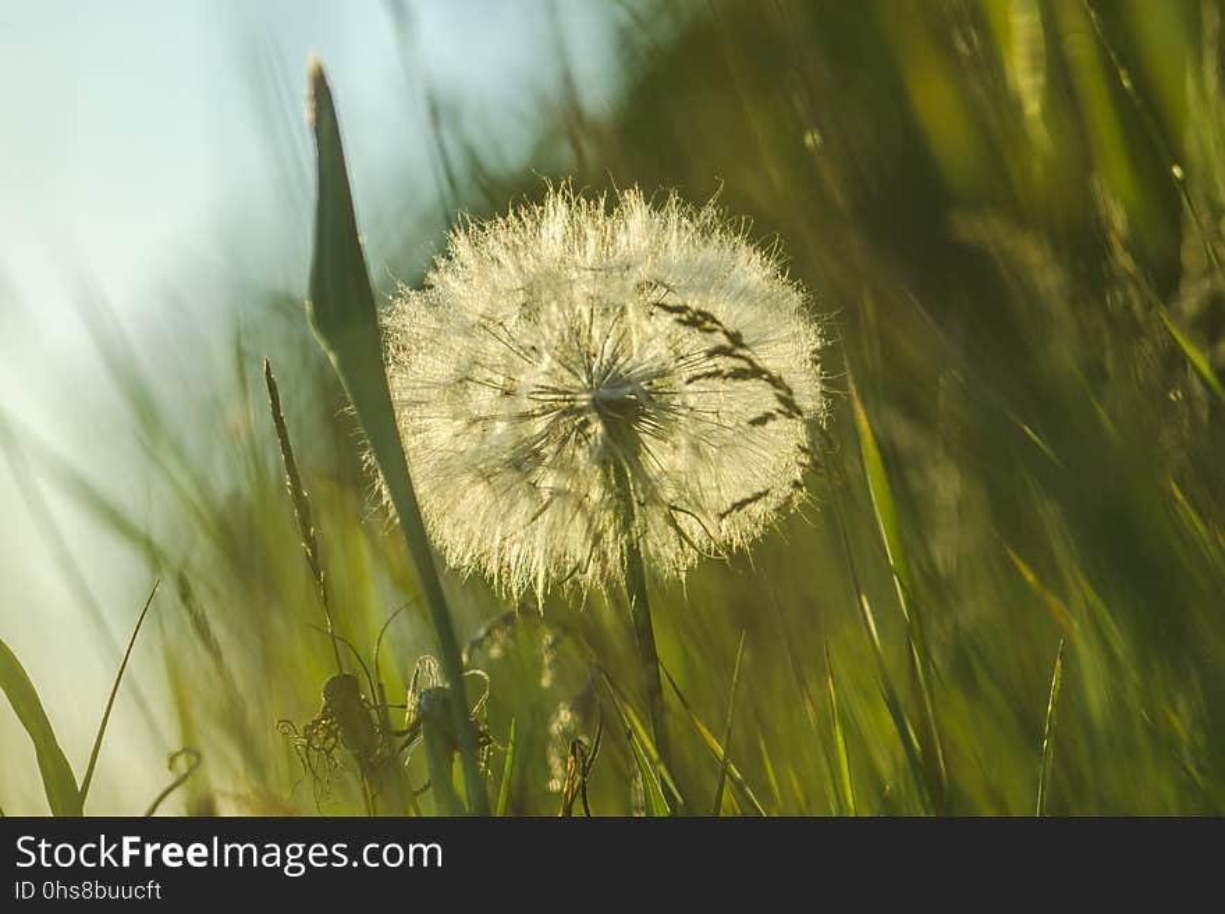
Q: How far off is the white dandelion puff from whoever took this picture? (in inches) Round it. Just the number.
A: 13
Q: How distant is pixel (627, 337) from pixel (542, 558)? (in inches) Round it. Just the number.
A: 2
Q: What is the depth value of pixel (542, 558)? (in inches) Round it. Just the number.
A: 12
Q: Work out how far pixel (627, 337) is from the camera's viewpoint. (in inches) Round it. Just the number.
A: 13
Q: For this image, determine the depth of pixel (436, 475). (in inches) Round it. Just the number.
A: 12
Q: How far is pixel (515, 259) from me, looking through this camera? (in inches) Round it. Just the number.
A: 13
